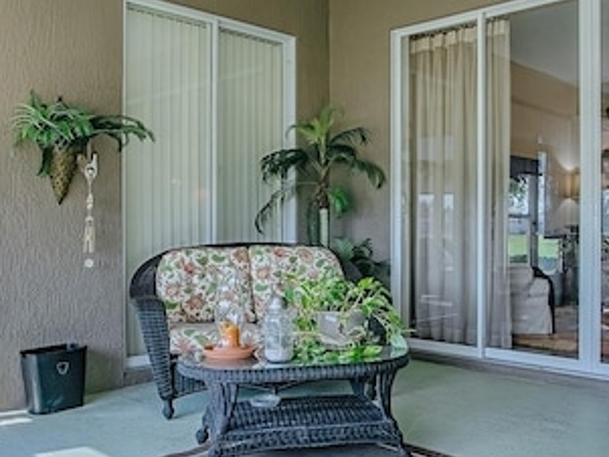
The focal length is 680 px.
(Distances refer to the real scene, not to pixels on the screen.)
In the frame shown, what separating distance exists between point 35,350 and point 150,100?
1948 millimetres

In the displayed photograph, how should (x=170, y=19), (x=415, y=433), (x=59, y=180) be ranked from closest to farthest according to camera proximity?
(x=415, y=433) < (x=59, y=180) < (x=170, y=19)

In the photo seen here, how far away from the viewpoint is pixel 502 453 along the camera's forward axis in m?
3.22

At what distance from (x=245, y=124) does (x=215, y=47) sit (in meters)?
0.67

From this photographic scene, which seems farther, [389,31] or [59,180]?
[389,31]

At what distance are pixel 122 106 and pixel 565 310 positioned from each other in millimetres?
3448

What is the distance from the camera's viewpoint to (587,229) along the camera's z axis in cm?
460

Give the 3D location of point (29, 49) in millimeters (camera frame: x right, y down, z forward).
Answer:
(-1717, -1120, 4346)

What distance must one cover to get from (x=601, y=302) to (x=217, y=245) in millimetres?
2695

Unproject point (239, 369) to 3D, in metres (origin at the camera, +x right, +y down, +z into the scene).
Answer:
(-0.28, 0.61, 2.94)

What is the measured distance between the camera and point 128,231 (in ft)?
16.1

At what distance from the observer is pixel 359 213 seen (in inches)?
239

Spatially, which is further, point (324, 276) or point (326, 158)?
point (326, 158)

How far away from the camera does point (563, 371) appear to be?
184 inches

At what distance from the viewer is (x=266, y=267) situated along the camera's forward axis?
4.77 metres

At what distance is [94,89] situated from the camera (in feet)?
15.2

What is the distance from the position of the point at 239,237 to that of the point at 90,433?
7.54ft

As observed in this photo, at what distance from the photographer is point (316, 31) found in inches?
242

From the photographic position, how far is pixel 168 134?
5.15 m

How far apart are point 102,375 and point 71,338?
0.34 m

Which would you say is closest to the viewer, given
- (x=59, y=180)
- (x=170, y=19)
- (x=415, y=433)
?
(x=415, y=433)

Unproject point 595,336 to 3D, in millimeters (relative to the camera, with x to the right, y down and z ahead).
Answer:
(1991, 739, 4538)
